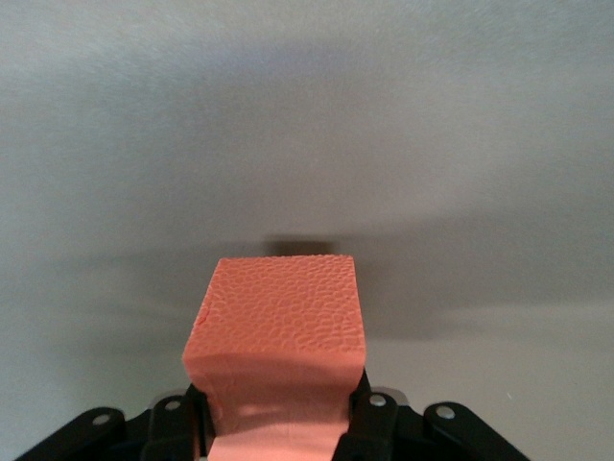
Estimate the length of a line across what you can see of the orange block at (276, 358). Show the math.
True size: about 6.1 cm
Endpoints: (183, 358), (365, 358)
Size in the image = 365 - 183 = 182 px
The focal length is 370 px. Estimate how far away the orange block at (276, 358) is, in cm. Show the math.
Distance = focal length * true size / size in the image = 370 * 6.1 / 182 = 12.4 cm
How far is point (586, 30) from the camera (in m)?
0.131
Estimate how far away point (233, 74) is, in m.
0.153
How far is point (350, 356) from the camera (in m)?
0.124
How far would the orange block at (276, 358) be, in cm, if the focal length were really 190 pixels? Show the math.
Distance = focal length * true size / size in the image = 190 * 6.1 / 182 = 6.4 cm
